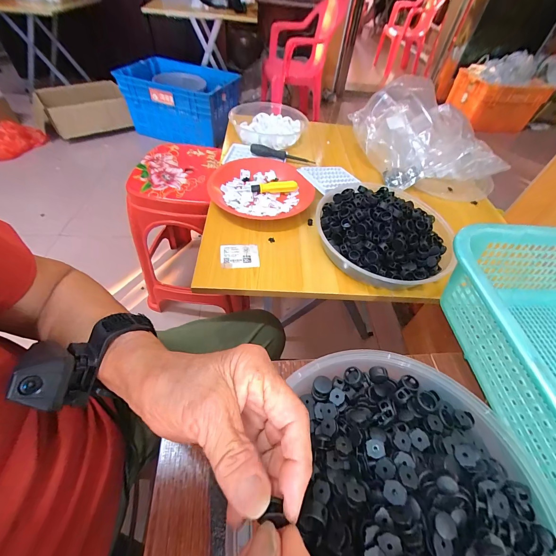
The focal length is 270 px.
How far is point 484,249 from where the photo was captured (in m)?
0.336

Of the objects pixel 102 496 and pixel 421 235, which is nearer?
pixel 102 496

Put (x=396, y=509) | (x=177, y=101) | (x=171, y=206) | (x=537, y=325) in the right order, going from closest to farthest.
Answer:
(x=396, y=509) → (x=537, y=325) → (x=171, y=206) → (x=177, y=101)

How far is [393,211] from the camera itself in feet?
1.386

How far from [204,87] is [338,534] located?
5.640 feet

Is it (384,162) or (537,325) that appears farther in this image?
(384,162)

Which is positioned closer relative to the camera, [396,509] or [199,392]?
[199,392]

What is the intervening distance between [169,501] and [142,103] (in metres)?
1.693

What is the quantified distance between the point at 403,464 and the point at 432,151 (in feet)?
1.904

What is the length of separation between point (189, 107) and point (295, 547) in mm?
1619

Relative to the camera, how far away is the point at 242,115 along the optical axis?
2.339 ft

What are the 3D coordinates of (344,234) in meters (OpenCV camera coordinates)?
(0.106, -0.069, 0.436)

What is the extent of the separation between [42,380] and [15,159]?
1.672 metres

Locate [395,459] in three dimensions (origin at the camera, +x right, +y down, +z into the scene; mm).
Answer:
(86, 132, 200)

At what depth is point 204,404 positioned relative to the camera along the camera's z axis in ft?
0.480

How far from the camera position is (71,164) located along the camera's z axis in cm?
141.1

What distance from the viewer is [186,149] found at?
73.4 cm

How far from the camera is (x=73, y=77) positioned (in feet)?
5.060

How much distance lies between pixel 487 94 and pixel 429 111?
205.3 centimetres

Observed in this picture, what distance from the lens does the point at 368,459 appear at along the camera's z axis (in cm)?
20.7

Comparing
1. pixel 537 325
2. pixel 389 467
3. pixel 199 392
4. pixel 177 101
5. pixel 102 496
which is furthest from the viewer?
pixel 177 101

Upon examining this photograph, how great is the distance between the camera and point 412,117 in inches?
24.71

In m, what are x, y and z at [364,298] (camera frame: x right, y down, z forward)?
(0.129, 0.031, 0.412)
